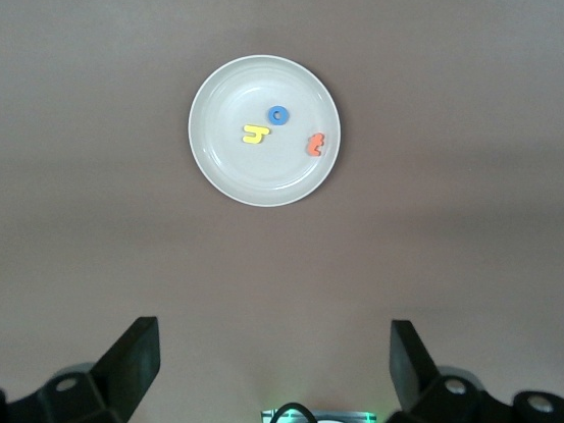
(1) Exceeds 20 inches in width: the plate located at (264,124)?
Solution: no
